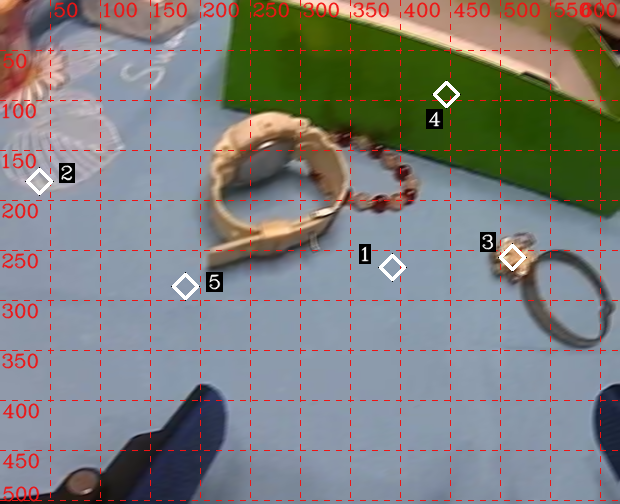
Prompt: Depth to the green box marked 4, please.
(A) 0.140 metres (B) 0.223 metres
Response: B

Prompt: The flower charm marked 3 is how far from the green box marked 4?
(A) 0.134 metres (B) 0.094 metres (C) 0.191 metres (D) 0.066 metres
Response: B

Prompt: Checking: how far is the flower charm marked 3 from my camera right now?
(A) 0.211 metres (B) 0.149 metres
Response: A

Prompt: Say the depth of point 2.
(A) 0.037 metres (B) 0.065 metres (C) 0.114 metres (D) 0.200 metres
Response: D

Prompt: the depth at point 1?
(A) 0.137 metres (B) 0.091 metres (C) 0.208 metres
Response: C

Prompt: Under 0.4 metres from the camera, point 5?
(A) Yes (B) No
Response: A

